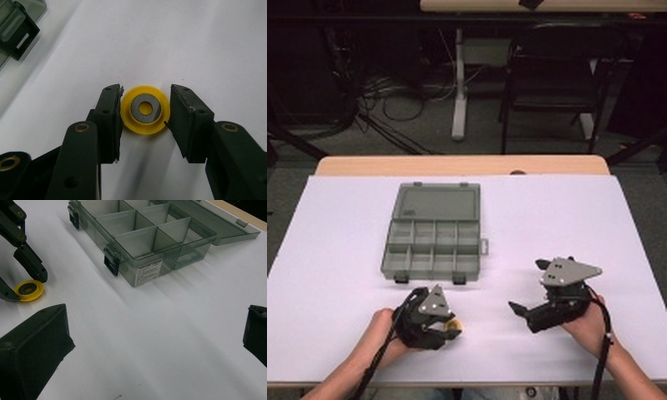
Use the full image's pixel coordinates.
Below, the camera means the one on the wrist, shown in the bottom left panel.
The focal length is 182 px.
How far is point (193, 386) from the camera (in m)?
0.150
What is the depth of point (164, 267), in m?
0.218
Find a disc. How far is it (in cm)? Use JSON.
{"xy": [30, 297], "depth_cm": 18.1}
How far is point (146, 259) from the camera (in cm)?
18.8
